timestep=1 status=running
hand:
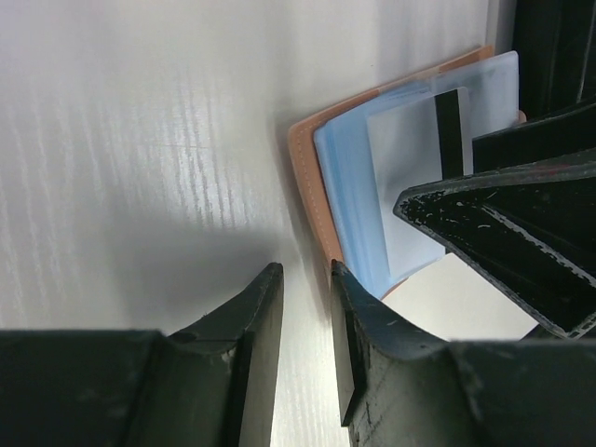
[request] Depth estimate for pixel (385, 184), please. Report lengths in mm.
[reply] 164 mm
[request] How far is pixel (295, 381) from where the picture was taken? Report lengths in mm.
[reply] 172 mm
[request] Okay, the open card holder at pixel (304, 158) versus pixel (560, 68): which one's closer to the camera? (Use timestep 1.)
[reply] The open card holder at pixel (304, 158)
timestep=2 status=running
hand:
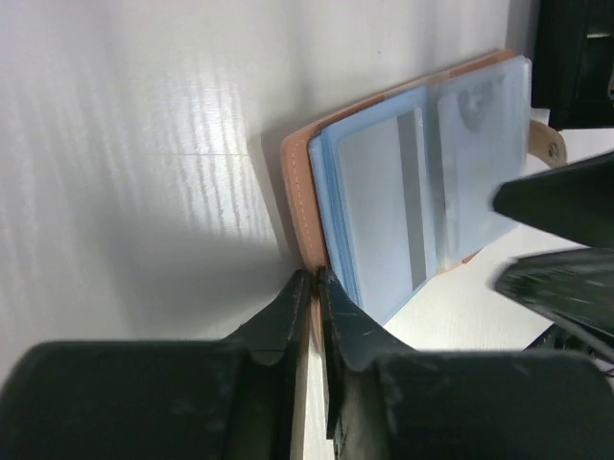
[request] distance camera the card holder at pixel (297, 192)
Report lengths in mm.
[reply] 131 mm
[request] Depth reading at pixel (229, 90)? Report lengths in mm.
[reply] 115 mm
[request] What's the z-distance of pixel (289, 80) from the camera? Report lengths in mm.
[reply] 127 mm
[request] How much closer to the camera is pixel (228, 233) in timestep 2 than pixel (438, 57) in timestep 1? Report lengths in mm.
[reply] 63 mm
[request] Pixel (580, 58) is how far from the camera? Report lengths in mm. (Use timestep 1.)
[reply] 201 mm
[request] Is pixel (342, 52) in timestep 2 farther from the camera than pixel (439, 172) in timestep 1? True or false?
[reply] False
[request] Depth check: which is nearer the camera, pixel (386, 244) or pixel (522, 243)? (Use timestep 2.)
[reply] Pixel (386, 244)
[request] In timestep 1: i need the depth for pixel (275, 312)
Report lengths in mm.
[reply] 119 mm
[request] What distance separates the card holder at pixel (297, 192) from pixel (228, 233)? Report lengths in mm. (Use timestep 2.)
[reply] 28 mm
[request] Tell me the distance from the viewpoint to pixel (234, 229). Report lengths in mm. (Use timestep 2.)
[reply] 128 mm
